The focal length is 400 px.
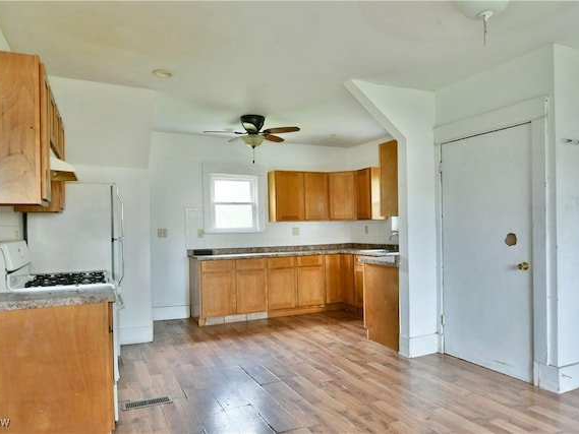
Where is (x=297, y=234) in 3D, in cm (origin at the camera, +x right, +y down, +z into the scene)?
(12, 27, 620)

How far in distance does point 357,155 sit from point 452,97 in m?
2.71

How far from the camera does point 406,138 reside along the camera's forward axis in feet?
12.2

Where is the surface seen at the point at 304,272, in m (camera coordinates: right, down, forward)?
(0.20, 0.76, 5.52)

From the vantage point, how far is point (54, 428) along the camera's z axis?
2000 mm

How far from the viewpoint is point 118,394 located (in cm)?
290

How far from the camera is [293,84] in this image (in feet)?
11.7

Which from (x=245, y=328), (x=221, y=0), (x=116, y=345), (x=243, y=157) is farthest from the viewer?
(x=243, y=157)

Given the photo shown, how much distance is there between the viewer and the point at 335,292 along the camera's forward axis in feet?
18.7

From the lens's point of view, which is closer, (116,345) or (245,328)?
(116,345)

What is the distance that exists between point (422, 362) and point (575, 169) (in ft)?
6.36

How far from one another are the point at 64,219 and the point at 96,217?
0.86 ft

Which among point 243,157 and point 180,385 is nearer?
point 180,385

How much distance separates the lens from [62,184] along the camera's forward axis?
3.47m

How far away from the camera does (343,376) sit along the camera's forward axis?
3241 mm

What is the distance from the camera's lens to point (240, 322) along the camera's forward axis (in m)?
5.12

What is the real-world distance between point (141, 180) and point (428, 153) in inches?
117

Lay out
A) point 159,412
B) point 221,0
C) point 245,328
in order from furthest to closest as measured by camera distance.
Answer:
point 245,328 → point 159,412 → point 221,0

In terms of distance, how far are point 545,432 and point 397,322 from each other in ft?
5.36

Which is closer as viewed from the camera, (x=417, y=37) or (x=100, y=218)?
(x=417, y=37)

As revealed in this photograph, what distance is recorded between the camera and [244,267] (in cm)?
512

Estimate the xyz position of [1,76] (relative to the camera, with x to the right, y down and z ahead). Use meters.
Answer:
(-1.32, -0.64, 1.81)

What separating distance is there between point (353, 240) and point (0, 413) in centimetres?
522
